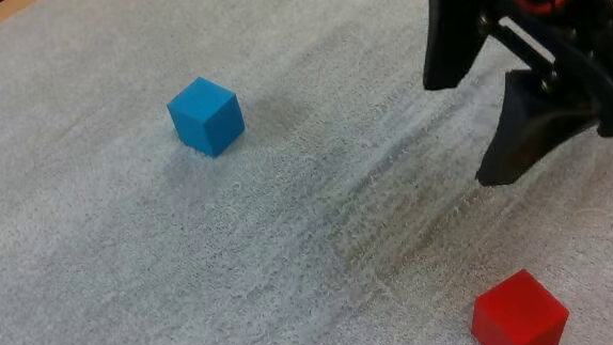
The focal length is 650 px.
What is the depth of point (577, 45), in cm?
26.0
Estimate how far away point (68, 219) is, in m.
0.508
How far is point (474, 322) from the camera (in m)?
0.409
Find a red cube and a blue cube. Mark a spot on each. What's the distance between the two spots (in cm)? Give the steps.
Red cube: at (520, 322), depth ≈ 38.0 cm
Blue cube: at (205, 115), depth ≈ 50.6 cm
Offset in the image plane ≈ 25.6 cm
Depth offset = 50.6 - 38.0 = 12.6 cm
Straight-line distance = √(offset in the image plane² + depth offset²) = √(25.6² + 12.6²) = 28.5 cm
